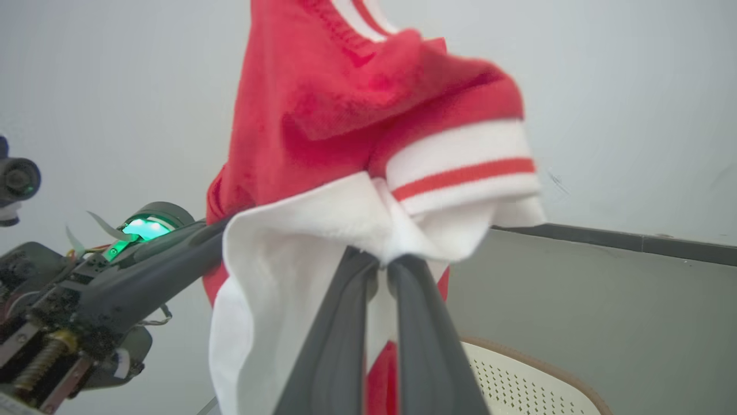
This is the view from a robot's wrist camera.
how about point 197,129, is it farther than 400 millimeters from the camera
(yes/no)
Yes
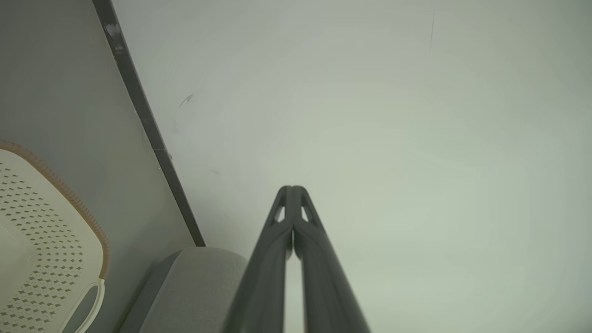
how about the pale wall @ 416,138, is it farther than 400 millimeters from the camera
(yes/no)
Yes
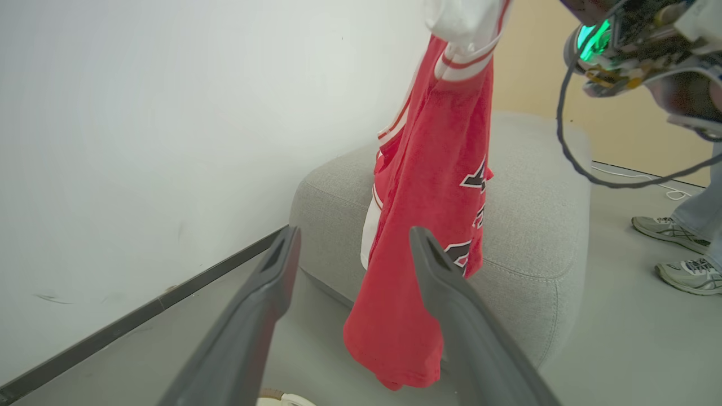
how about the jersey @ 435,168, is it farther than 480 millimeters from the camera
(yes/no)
No
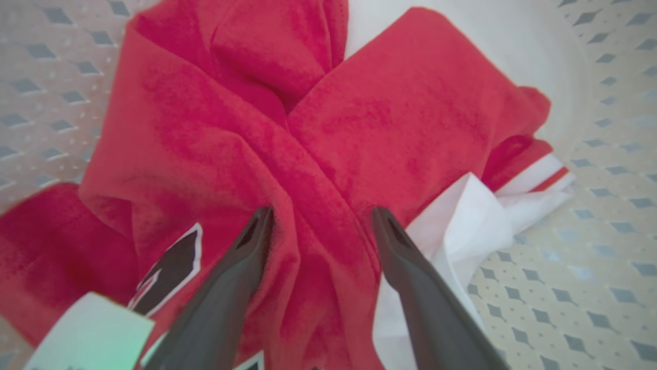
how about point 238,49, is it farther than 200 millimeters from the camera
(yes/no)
No
